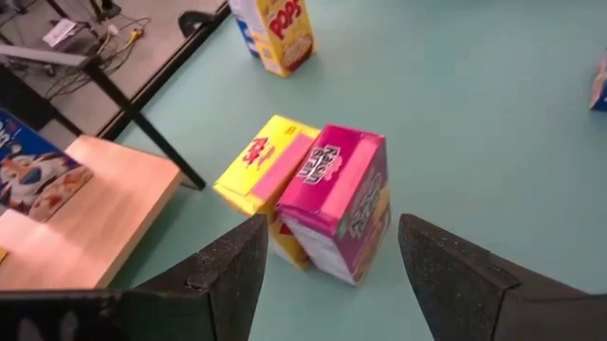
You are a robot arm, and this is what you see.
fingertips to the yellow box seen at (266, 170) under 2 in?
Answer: No.
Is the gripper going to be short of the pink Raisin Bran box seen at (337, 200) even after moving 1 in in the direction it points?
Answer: Yes.
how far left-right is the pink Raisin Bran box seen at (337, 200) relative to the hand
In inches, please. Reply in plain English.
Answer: Probably 0.3 in right.
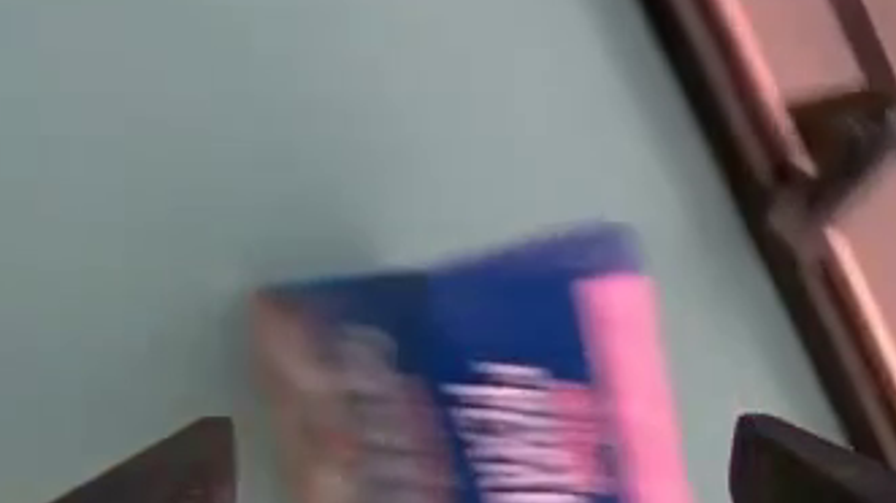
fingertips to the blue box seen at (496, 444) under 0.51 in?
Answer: No.
